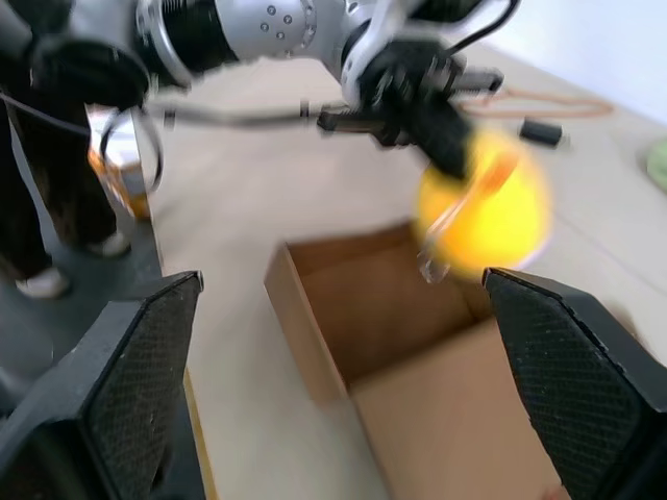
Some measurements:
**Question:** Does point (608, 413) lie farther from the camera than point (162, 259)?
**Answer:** No

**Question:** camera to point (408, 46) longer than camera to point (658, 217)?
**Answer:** No

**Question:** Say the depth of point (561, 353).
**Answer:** Looks like 7.3 cm.

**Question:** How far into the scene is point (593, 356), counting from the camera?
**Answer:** Estimated at 6.5 cm.

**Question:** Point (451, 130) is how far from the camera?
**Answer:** Roughly 21.7 cm.

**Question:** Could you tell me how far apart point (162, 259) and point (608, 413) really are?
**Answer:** It comes to 33.8 cm.

